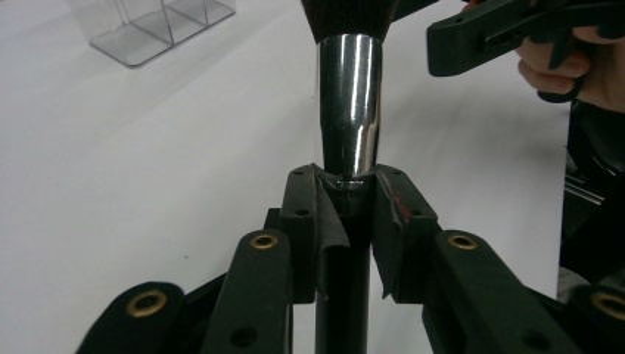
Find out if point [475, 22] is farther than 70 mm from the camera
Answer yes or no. yes
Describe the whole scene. A black gripper holds a brush with dark bristles, a shiny metal collar and a black handle above a white tabletop. A clear plastic container with dividers is at the upper left. At the upper right, a person's hand is next to another black device.
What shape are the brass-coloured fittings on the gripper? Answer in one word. Round
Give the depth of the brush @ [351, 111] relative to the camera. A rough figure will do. around 82 mm
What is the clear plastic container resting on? The clear plastic container is resting on a white surface.
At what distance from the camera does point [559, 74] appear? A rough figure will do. around 219 mm
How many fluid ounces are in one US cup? There are 8 US fluid ounces in one US cup.
